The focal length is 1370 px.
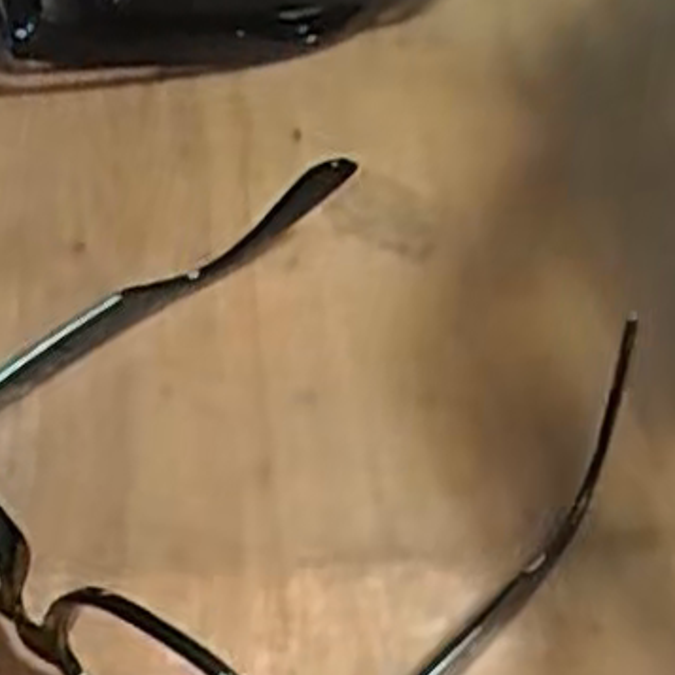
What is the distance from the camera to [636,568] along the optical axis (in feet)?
1.109

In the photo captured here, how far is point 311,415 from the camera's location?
375mm

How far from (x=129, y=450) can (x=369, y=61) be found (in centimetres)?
19.1

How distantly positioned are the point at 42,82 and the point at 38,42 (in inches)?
0.57

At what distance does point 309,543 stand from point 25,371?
3.81 inches

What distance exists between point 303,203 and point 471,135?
0.250 ft

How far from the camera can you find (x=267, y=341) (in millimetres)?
392

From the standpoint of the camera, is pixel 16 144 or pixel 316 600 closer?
pixel 316 600

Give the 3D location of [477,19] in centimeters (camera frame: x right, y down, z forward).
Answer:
(5.0, -11.5, 50.5)

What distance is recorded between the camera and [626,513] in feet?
1.138

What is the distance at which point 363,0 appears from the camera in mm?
495

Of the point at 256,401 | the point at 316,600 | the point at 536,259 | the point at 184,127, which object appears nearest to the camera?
the point at 316,600

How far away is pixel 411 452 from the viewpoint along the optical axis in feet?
1.208

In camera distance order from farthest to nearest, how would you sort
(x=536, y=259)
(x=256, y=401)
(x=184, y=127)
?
(x=184, y=127) → (x=536, y=259) → (x=256, y=401)

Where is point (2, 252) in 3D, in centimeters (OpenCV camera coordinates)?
(-10.5, -2.7, 42.3)

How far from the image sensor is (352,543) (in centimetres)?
34.4

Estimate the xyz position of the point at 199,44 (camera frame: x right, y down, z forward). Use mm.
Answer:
(-48, -101, 469)

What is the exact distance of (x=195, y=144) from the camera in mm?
447

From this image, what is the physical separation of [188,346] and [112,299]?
0.089 ft

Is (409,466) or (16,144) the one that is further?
(16,144)

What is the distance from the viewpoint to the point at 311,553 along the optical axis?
341 mm

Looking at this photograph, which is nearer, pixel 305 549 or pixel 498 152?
pixel 305 549

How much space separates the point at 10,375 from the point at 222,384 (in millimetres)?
60
